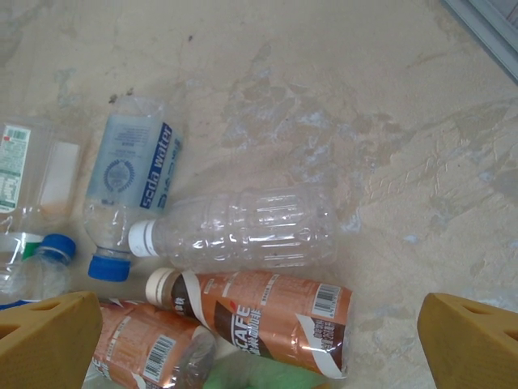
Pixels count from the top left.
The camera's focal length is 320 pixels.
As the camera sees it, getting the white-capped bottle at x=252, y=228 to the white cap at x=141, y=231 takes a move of 3.6 inches to the left, 0.2 inches down and 1.4 inches forward.
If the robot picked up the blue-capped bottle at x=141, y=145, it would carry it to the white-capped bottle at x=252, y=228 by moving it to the right in the frame.
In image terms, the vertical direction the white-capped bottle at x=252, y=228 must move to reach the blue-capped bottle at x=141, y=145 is up.
